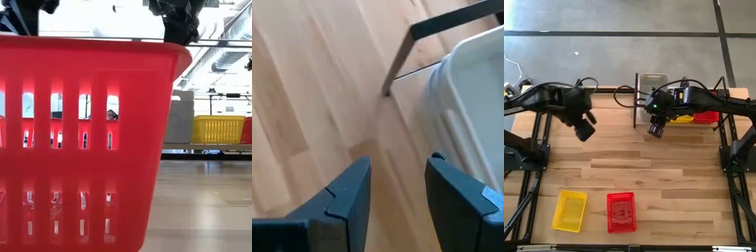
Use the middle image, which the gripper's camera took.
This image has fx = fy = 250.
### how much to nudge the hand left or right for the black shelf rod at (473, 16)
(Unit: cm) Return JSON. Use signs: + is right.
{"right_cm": 5.9}

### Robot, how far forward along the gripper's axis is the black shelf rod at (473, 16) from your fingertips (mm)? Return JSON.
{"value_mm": 99}

